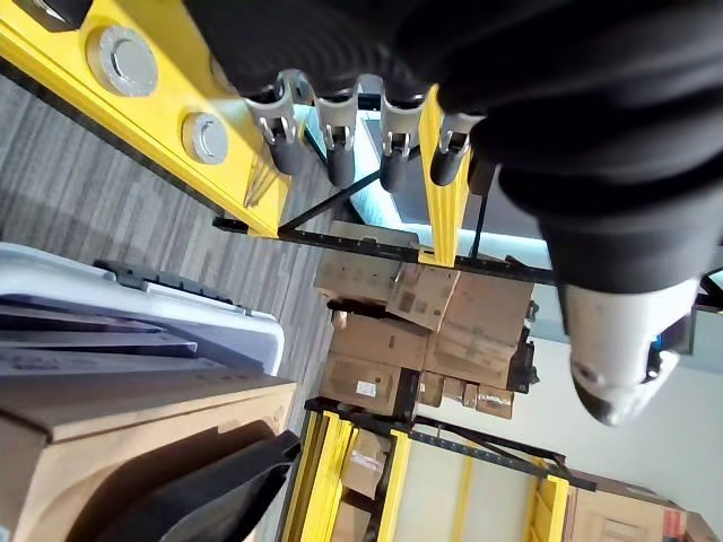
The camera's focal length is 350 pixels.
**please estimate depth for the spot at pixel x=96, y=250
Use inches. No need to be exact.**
~25 inches

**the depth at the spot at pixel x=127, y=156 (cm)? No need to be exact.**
~65 centimetres

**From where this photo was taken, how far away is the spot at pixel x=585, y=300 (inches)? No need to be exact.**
~5 inches

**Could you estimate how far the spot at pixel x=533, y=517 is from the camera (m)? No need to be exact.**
~1.72 metres

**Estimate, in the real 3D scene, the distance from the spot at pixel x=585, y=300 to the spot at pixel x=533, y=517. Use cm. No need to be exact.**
~208 centimetres

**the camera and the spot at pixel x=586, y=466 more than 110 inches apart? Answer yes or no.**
no

